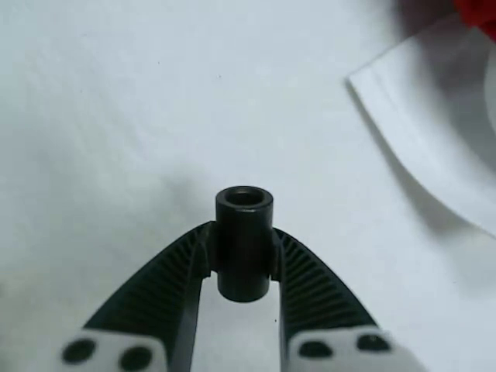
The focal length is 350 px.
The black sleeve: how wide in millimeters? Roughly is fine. 22 mm
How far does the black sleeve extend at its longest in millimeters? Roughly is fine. 43 mm
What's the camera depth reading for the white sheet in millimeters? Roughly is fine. 158 mm
